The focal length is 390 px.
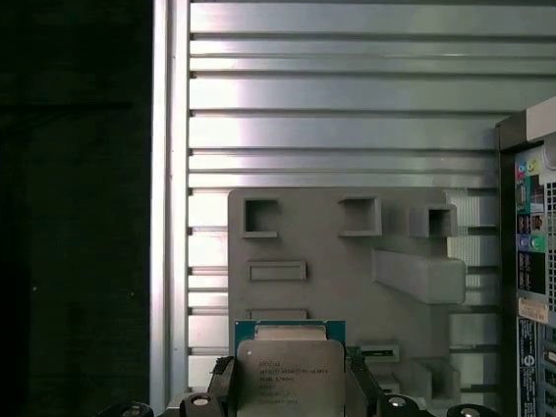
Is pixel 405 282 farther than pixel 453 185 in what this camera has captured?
No

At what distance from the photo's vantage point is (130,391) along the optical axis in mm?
1179

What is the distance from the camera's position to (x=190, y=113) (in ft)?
1.303

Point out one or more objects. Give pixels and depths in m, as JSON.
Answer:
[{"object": "grey fixture tray", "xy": [327, 245], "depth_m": 0.384}, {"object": "slatted metal bench", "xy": [347, 97], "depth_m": 0.401}, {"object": "computer case", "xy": [547, 273], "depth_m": 0.338}, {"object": "cpu", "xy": [292, 388], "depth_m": 0.150}]

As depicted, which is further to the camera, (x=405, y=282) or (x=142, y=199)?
(x=142, y=199)

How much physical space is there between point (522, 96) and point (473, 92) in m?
0.050

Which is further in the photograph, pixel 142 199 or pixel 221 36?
pixel 142 199

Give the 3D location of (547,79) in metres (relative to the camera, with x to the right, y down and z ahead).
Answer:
(0.278, -0.133, 0.410)

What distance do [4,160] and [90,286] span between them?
1.617ft

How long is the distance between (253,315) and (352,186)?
16.0 cm

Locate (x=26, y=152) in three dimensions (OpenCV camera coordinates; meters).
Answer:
(-0.804, -0.179, 1.216)

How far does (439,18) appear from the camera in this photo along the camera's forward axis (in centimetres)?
40.9

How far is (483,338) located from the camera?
0.392 m

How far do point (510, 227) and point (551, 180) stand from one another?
0.062 metres

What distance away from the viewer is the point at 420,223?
1.173ft

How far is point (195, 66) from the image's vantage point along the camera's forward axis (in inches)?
15.65

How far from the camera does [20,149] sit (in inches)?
47.86

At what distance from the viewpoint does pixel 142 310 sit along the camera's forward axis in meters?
1.195
